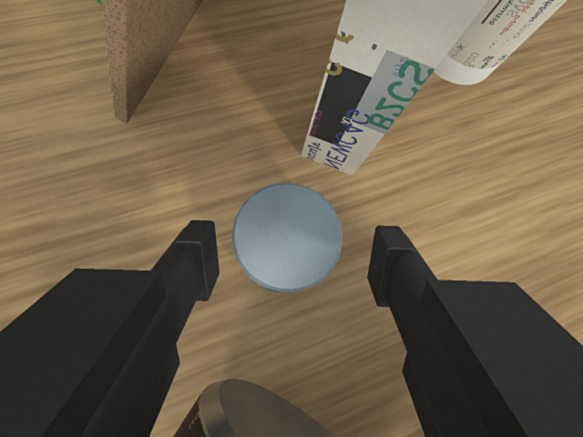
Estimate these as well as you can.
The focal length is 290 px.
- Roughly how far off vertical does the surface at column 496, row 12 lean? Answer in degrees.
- 0°
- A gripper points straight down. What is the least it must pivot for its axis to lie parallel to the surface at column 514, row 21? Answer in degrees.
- 0°
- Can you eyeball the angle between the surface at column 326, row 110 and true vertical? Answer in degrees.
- 0°
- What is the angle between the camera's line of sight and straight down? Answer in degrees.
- 16°
